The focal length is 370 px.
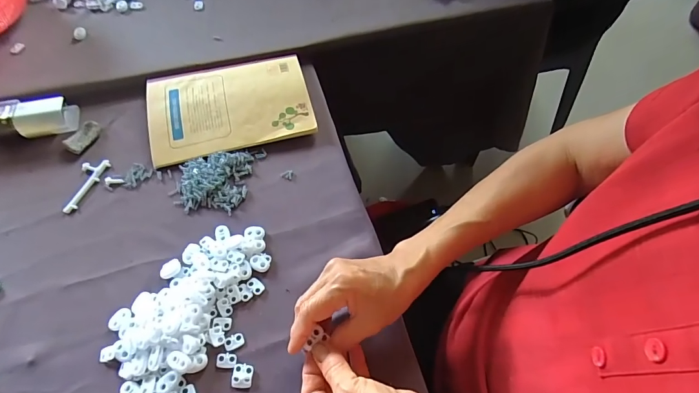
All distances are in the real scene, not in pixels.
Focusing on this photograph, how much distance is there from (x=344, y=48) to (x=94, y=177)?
15.39 inches

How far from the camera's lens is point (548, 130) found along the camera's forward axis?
1105mm

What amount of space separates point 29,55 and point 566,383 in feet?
2.524

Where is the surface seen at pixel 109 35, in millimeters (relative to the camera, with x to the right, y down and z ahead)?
(-373, -250, 581)

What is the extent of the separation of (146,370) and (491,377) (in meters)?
0.314

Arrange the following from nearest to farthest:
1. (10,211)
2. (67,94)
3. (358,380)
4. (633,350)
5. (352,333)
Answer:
(633,350) → (358,380) → (352,333) → (10,211) → (67,94)

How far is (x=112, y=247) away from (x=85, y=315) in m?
0.074

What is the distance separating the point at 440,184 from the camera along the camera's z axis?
3.597 ft

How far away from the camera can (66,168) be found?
0.468 meters

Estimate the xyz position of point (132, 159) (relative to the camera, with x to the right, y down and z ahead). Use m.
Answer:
(-0.286, -0.049, 0.493)

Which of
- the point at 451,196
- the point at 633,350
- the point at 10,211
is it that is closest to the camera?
the point at 633,350

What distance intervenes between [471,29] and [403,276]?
1.604 feet

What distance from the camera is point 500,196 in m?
0.362

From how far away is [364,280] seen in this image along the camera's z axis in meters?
0.311

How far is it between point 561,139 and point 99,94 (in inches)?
23.00

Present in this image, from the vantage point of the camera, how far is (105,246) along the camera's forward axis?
41.9 centimetres

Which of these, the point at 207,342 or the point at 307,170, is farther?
the point at 307,170

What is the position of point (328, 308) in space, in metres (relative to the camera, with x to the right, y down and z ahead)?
(-0.017, 0.091, 0.304)

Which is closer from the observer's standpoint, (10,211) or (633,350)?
(633,350)

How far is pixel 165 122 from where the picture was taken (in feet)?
1.571

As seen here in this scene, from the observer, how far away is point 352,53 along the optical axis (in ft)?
2.002

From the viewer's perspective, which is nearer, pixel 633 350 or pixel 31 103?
pixel 633 350

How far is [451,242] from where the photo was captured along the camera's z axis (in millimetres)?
349
